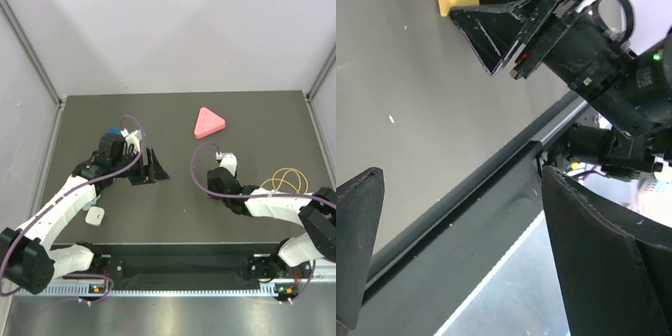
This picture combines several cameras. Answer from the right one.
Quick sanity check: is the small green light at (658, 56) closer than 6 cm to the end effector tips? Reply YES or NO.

NO

